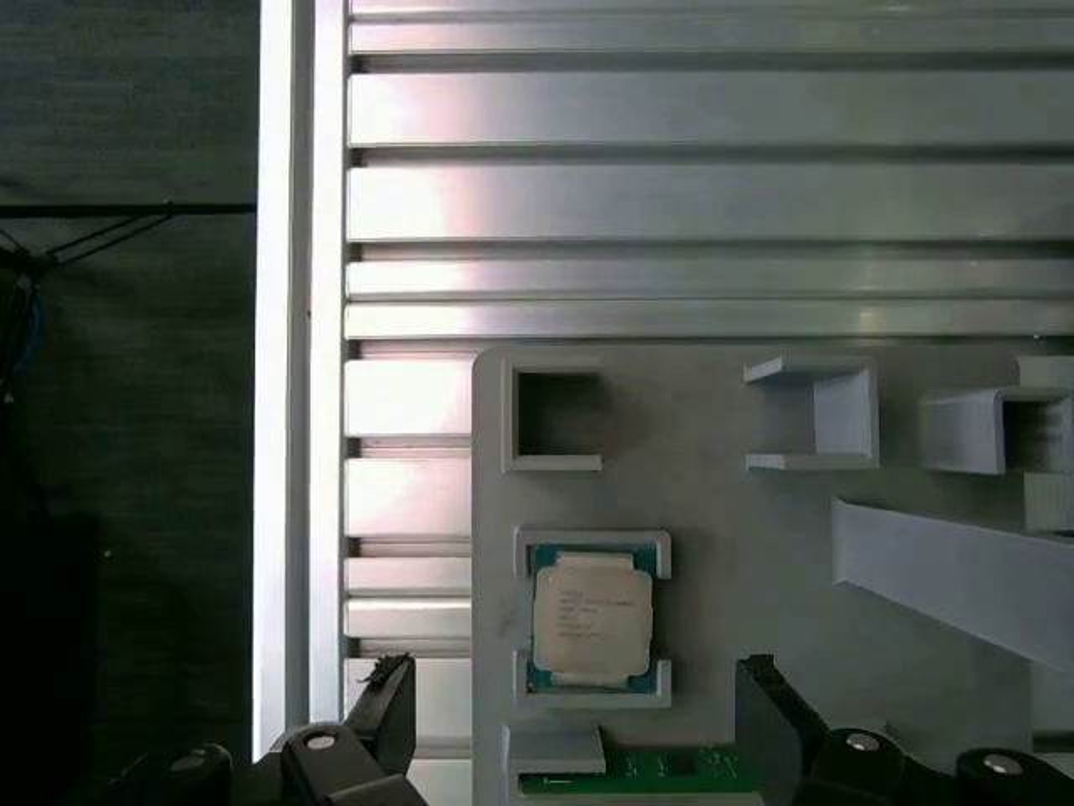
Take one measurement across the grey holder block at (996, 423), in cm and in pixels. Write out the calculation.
True size ≈ 2.9 cm
Endpoints: (996, 388), (996, 474)
Size in the image = 474 - 388 = 86 px
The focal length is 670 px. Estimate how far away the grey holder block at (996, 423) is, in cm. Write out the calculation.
Depth = focal length × true size / size in the image = 670 × 2.9 / 86 = 22.6 cm
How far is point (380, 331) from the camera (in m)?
0.271
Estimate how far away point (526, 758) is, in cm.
23.4
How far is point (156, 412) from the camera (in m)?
1.115
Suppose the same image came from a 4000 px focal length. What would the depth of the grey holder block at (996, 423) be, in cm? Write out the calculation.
Depth = focal length × true size / size in the image = 4000 × 2.9 / 86 = 134.9 cm
